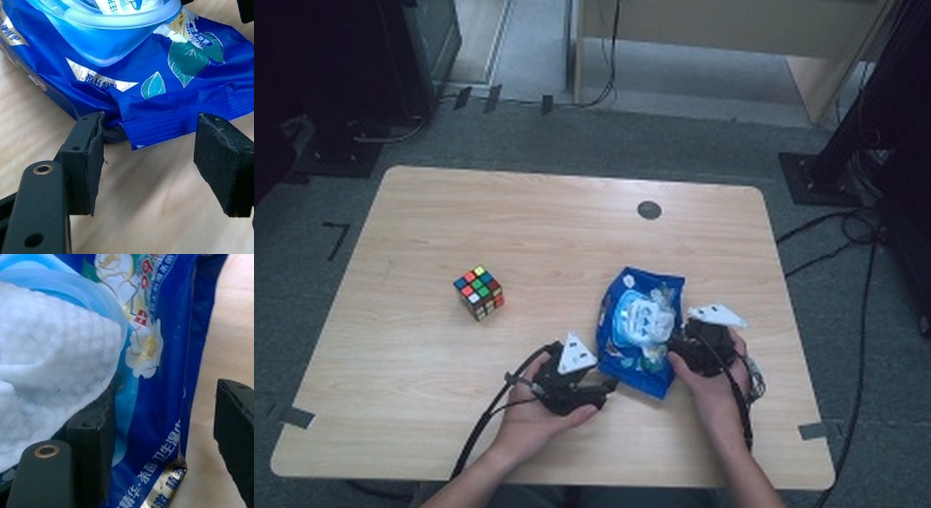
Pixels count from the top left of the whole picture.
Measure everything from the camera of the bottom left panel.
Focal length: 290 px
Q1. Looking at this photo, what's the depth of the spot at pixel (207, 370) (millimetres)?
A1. Maybe 136 millimetres.

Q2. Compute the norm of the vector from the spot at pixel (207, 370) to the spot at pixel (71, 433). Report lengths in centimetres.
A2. ~8.8 centimetres

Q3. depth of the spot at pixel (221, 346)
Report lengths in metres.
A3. 0.143 metres or so.

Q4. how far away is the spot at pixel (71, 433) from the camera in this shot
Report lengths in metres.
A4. Roughly 0.066 metres.

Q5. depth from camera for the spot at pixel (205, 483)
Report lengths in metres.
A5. The depth is 0.110 metres.

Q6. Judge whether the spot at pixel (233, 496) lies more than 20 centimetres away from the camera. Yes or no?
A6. No.

